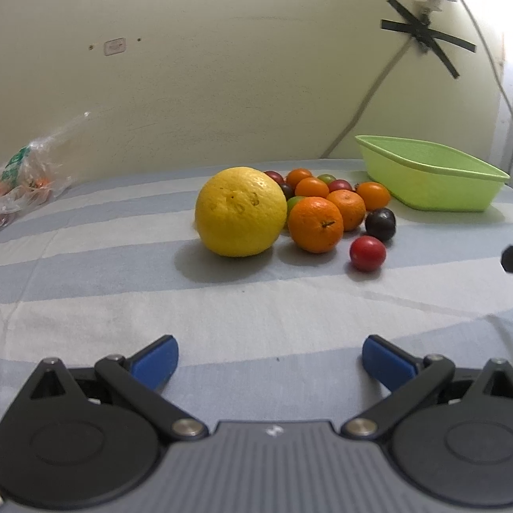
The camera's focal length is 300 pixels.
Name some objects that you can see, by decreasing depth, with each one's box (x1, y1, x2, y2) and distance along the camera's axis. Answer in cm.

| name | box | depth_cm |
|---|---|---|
| black round fruit | [279, 183, 295, 200] | 28.4 |
| red cherry tomato | [328, 179, 353, 192] | 28.3 |
| green plastic basket | [356, 135, 510, 212] | 26.5 |
| black round fruit | [365, 208, 396, 242] | 23.4 |
| red cherry tomato | [350, 236, 386, 272] | 20.1 |
| yellow grapefruit | [195, 167, 287, 257] | 19.6 |

